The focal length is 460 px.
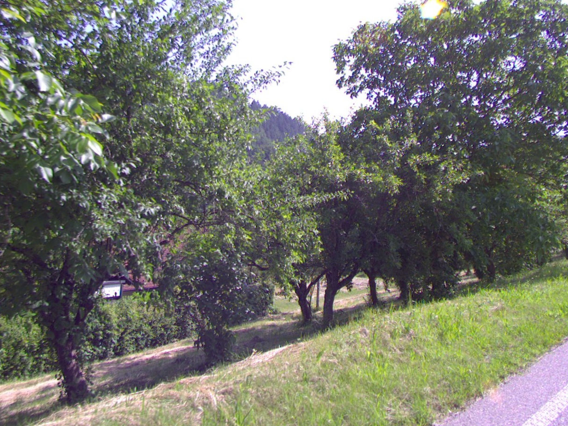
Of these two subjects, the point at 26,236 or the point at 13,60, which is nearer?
the point at 13,60

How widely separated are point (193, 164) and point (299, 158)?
14.8 ft

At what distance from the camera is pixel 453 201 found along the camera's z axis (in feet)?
34.6

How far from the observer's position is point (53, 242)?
170 inches

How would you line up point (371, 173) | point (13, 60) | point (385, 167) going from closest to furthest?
point (13, 60)
point (371, 173)
point (385, 167)

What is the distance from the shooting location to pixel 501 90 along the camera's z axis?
12.5m

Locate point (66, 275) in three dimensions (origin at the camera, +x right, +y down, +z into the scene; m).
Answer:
(-3.02, 0.83, 6.18)

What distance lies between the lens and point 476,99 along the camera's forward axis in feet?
46.0

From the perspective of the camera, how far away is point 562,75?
1137cm

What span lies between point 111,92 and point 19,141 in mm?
1343

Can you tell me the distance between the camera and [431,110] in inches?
424

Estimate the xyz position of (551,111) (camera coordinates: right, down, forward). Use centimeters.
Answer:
(752, -278, 1403)

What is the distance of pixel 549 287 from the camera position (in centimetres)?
883

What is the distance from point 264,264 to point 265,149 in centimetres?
238

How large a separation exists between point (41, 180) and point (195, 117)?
2.22 m

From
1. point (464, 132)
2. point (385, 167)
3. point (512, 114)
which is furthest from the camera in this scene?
point (512, 114)

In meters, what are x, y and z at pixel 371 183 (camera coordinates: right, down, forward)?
(1.57, -0.52, 8.69)

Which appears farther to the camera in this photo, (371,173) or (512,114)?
(512,114)

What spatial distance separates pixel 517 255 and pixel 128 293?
24.8 metres

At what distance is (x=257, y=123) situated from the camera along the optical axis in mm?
5989

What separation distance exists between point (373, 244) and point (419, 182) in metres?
1.83

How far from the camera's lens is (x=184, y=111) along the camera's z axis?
612cm

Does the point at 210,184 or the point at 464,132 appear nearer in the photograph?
the point at 210,184
